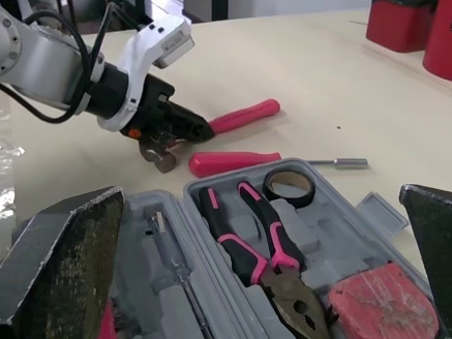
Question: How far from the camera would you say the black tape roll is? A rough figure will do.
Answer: The black tape roll appears at a camera distance of 351mm.

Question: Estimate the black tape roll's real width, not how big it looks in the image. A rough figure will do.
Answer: The width across the black tape roll works out to 42mm.

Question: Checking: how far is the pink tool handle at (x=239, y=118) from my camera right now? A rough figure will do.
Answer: The distance between the lens and the pink tool handle at (x=239, y=118) is 440mm.

